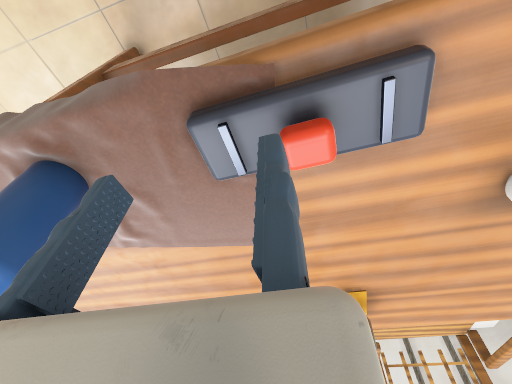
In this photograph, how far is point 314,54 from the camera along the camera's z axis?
0.188m

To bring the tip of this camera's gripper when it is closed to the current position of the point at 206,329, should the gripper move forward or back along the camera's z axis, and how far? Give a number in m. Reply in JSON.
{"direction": "back", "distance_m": 0.083}

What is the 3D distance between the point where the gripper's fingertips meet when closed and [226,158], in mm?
95

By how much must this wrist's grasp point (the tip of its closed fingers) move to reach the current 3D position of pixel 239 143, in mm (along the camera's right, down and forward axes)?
(-18, -21, 78)

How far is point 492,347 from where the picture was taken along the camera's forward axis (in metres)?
1.914

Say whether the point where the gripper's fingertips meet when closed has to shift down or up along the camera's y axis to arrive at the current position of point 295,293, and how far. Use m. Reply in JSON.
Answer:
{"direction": "down", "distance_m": 0.043}

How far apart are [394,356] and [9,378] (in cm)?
266.5

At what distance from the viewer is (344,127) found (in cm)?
20.0

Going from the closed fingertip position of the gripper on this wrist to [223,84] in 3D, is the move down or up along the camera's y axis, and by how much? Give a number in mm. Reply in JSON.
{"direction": "up", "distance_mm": 67}

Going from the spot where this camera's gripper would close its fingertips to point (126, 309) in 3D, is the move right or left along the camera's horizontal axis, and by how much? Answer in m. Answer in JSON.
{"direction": "left", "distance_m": 0.038}

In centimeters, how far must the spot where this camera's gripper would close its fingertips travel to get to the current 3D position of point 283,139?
4.8

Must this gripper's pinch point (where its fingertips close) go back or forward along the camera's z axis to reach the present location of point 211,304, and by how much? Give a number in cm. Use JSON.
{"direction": "back", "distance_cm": 7.8}

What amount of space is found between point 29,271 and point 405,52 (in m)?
0.244

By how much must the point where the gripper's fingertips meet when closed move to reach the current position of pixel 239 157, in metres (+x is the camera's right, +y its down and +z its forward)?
(-0.018, -0.009, 0.081)

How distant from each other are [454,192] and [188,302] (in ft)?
1.056

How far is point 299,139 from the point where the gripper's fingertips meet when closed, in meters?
0.049

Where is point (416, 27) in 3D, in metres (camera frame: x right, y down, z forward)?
(0.112, -0.115, 0.174)

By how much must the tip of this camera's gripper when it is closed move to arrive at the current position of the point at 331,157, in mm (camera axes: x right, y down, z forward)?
(52, -5, 48)

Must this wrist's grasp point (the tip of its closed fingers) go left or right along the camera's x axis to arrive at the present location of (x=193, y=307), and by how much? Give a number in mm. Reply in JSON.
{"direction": "left", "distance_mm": 18}

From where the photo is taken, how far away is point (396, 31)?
0.176m
